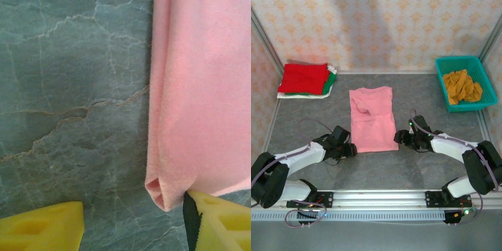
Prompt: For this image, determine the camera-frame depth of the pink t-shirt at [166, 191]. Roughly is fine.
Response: 96mm

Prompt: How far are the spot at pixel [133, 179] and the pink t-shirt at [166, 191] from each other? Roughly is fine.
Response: 16mm

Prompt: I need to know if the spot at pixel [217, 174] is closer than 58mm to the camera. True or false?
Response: false

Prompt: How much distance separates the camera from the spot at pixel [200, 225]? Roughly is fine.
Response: 71mm

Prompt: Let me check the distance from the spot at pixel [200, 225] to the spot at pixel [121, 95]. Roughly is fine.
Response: 58mm

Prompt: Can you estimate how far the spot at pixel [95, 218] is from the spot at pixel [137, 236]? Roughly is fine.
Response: 26mm

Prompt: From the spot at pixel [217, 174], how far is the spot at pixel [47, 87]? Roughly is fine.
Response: 93mm

